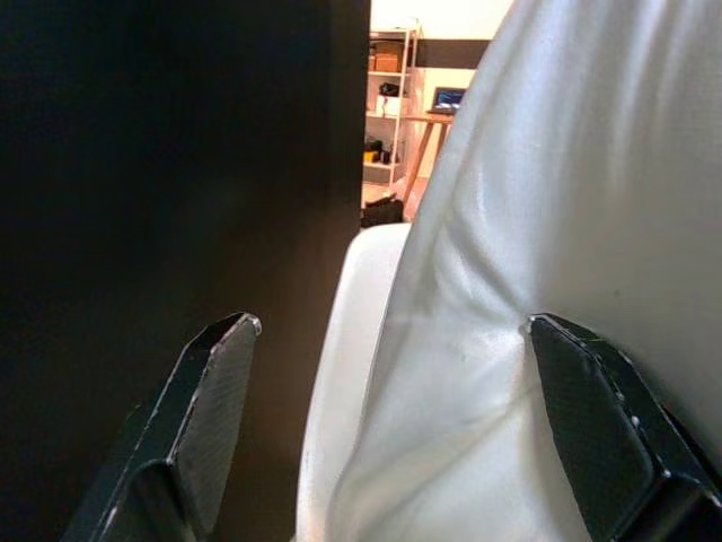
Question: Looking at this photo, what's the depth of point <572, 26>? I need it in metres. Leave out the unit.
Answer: 0.104

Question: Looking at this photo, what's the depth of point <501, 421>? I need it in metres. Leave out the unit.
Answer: 0.118

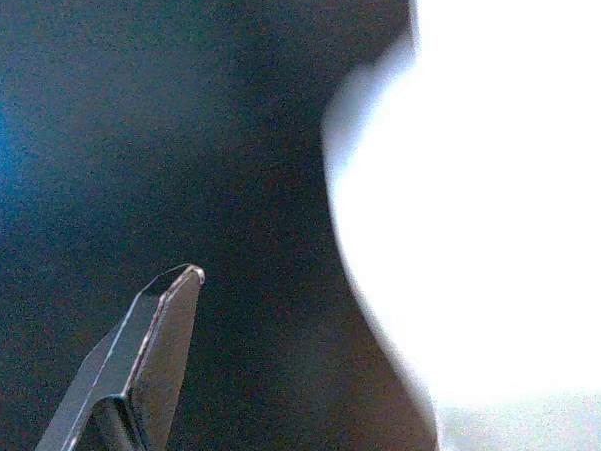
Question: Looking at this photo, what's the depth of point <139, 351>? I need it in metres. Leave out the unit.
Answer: 0.075

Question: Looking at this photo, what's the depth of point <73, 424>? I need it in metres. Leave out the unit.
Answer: 0.065

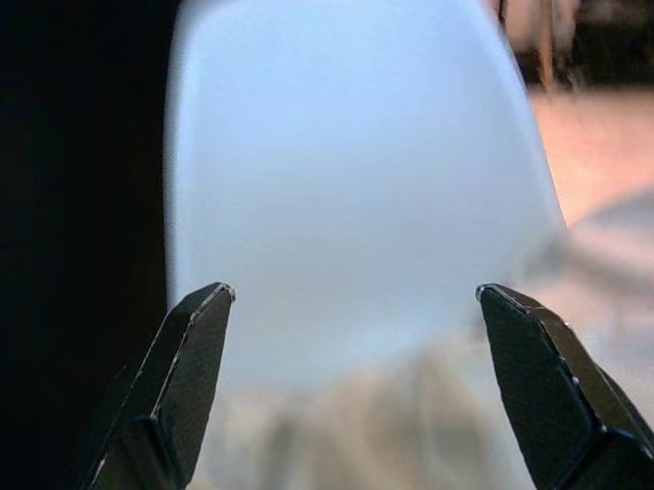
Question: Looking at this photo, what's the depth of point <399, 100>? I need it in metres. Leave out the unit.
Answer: 0.336

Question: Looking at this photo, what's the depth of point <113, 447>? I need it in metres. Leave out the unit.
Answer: 0.063

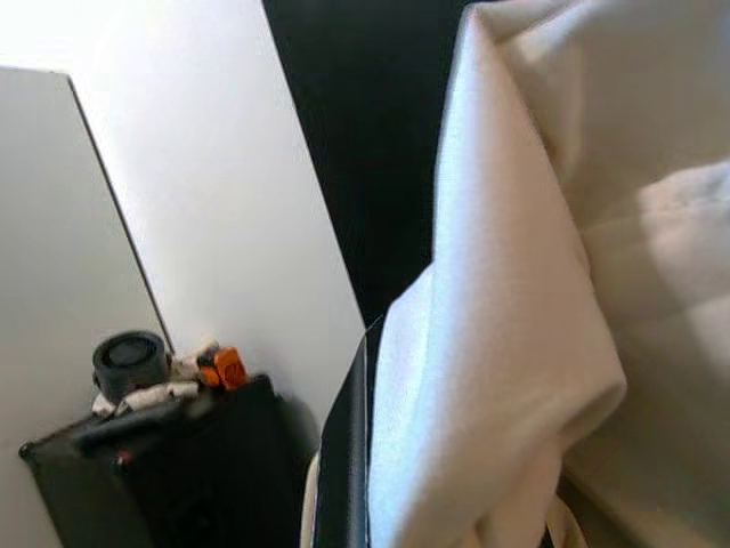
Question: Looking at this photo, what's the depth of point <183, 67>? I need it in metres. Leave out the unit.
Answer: 0.921

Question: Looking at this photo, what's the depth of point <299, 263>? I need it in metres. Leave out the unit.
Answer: 0.849

